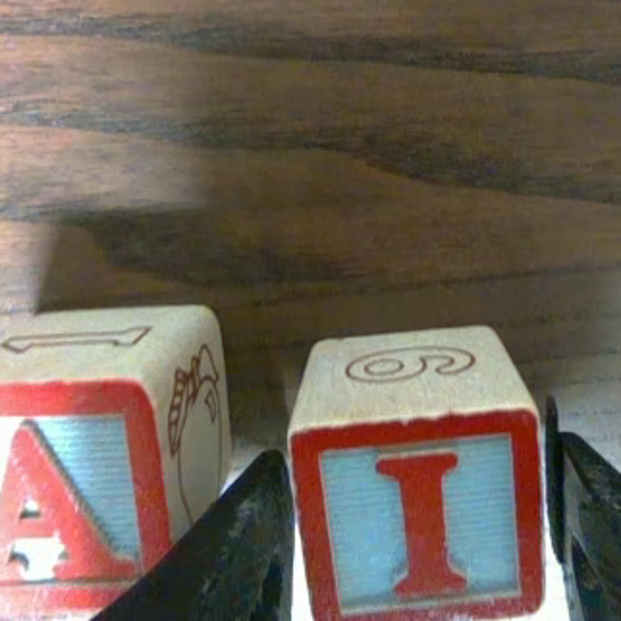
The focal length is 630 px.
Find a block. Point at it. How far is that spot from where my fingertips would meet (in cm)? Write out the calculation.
Where the fingertips would meet: pixel (403, 500), depth ≈ 9.5 cm
Block: pixel (413, 438), depth ≈ 7.3 cm
Forward = object depth − fingertip depth = 7.3 − 9.5 = -2.2 cm
Right of the fingertips ≈ 0.1 cm
Down from the fingertips ≈ -1.5 cm
Total distance = √(forward² + right² + down²) = √((-2.2)² + 0.1² + (-1.5)²) = 2.7 cm
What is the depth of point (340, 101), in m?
0.093
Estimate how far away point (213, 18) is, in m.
0.090
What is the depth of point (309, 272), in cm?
9.9
